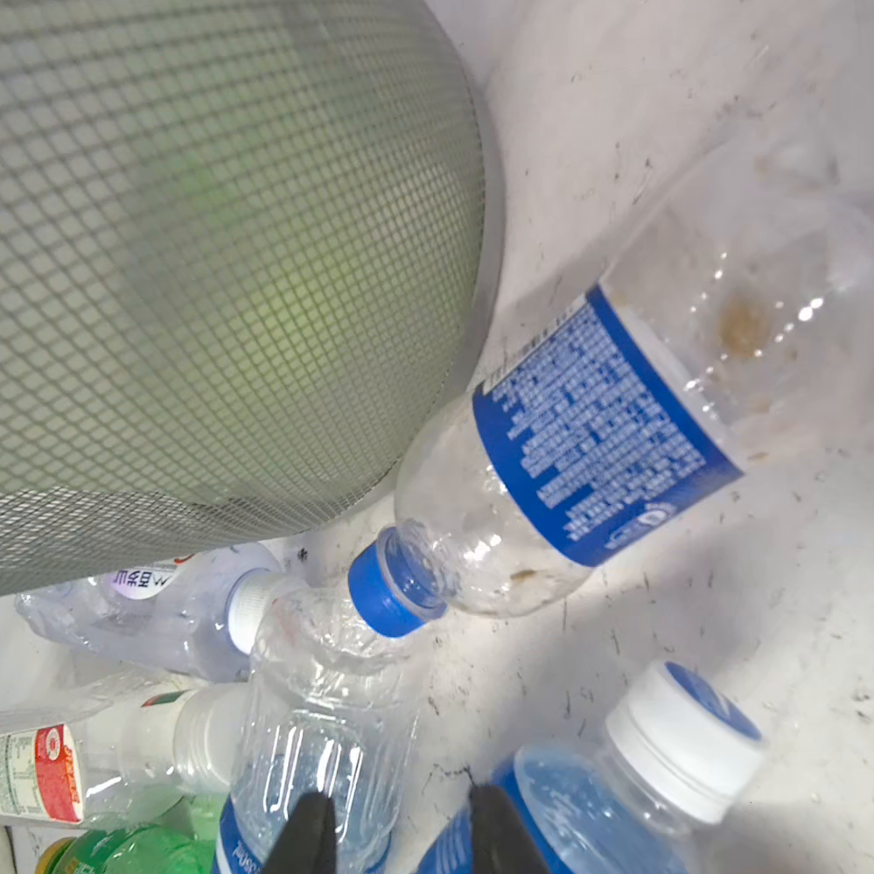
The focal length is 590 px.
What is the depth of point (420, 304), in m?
0.173
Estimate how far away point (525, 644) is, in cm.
20.3
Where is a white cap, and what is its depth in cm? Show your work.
Pixel: (688, 739)
Edge pixels: (649, 785), (722, 696)
Apparent size = √((722 − 649)² + (785 − 696)²) = 115 px
Physical size ≈ 2.6 cm
Depth = focal length × physical size ÷ apparent size = 590 × 2.6 ÷ 115 = 13.3 cm
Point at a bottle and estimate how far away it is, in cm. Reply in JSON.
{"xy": [624, 797], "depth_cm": 13.8}
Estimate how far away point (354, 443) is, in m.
0.184
